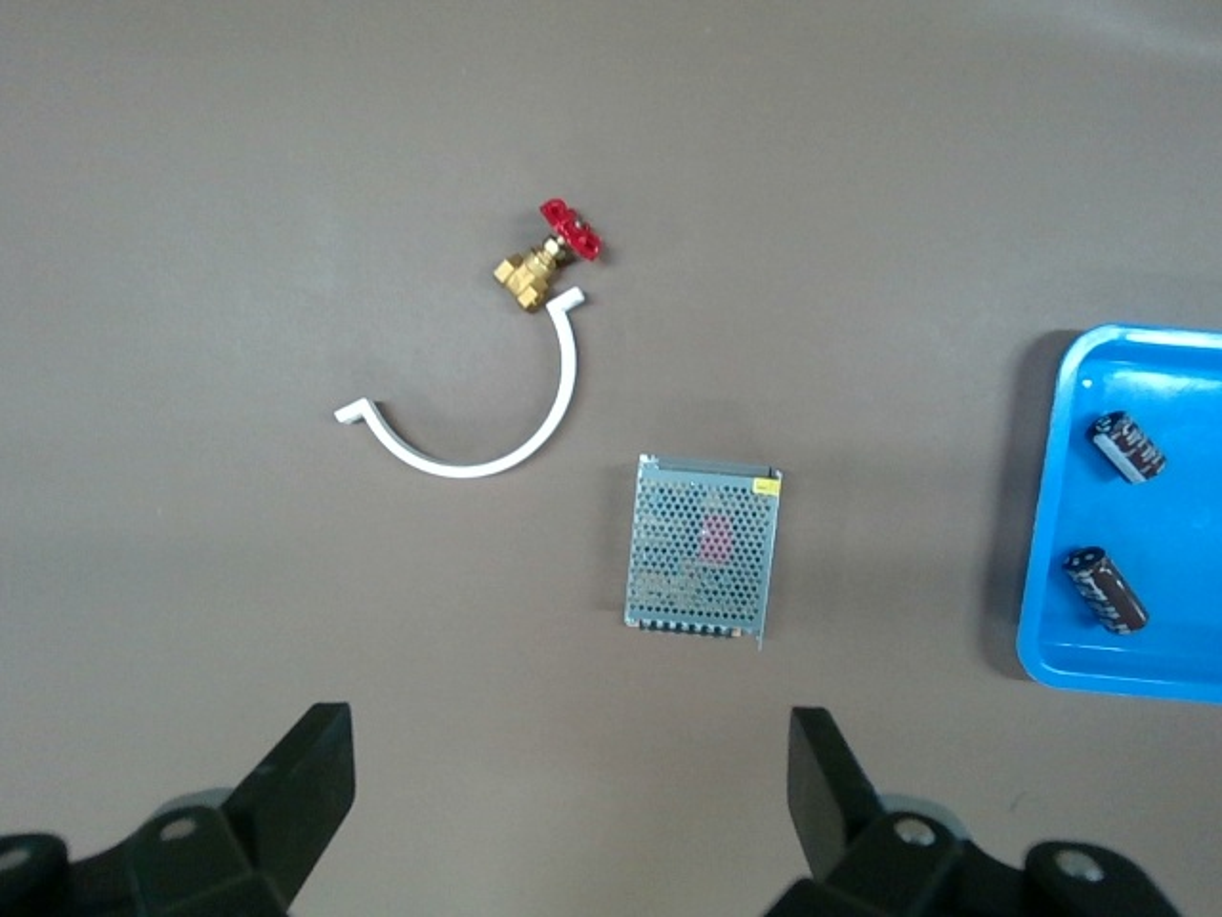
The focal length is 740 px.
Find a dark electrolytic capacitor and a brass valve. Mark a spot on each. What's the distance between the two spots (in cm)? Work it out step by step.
Dark electrolytic capacitor: at (1093, 572), depth ≈ 52.3 cm
Brass valve: at (524, 276), depth ≈ 51.8 cm
Difference across the image ≈ 45.5 cm
Depth difference = 52.3 - 51.8 = 0.5 cm
Total distance = sqrt(difference across the image^2 + depth difference^2) = sqrt(45.5^2 + 0.5^2) = 45.5 cm
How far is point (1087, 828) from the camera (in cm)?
57.9
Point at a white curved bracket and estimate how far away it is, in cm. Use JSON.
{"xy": [558, 306], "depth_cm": 52.1}
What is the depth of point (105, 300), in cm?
54.9
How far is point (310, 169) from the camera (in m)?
0.535
